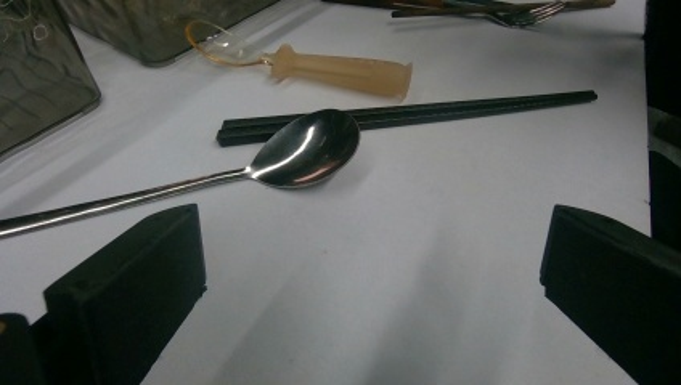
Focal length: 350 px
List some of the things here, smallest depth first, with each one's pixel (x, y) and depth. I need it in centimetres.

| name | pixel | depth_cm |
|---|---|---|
| clear plastic container | [47, 82] | 14.8 |
| silver metal spoon | [310, 148] | 15.5 |
| black chopstick | [257, 129] | 17.1 |
| beige handled tool | [370, 76] | 19.7 |
| metal fork | [517, 20] | 28.6 |

